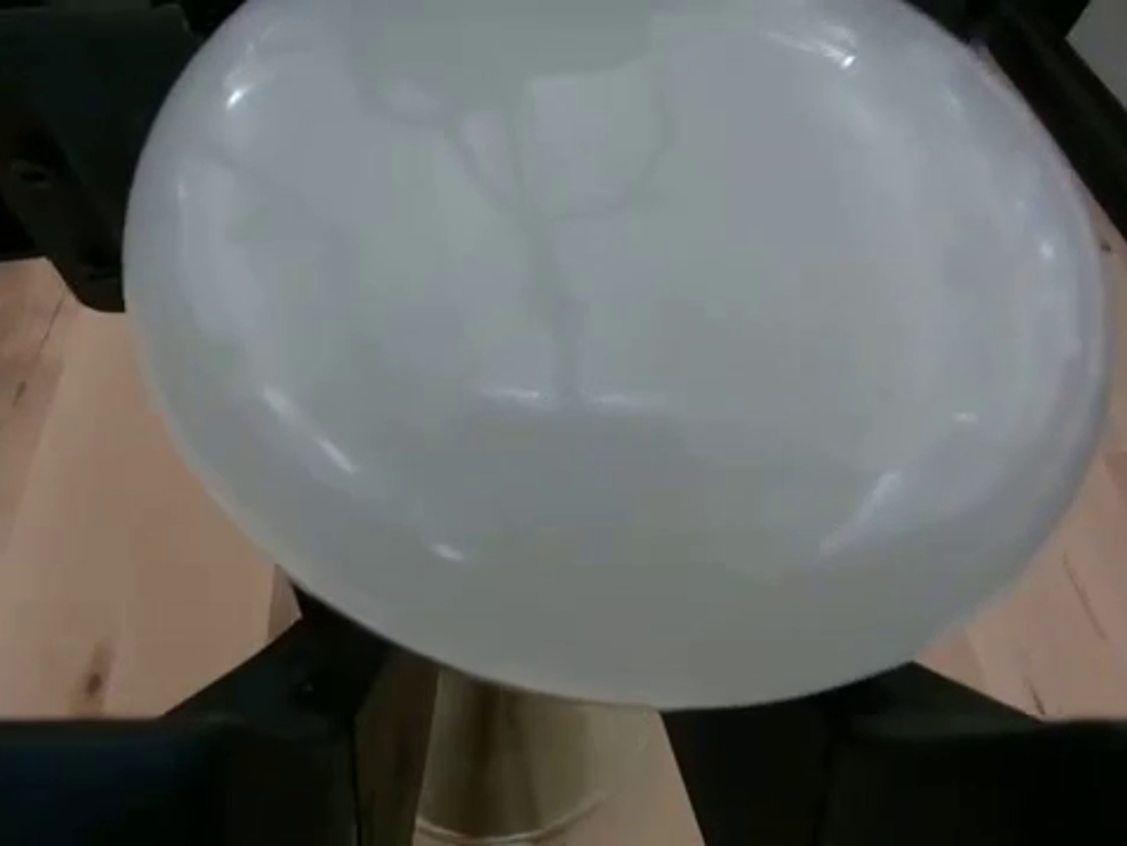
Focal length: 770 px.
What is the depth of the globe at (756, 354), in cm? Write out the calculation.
Actual size: about 8.4 cm
Endpoints: (144, 354), (1109, 354)
Size in the image = 1109 - 144 = 965 px
Depth = focal length * actual size / size in the image = 770 * 8.4 / 965 = 6.7 cm
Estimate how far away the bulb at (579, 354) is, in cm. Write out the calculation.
Actual size: about 8.4 cm
Endpoints: (144, 354), (1109, 354)
Size in the image = 1109 - 144 = 965 px
Depth = focal length * actual size / size in the image = 770 * 8.4 / 965 = 6.7 cm
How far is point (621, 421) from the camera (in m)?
0.061
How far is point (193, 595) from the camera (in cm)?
22.8
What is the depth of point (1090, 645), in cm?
22.3
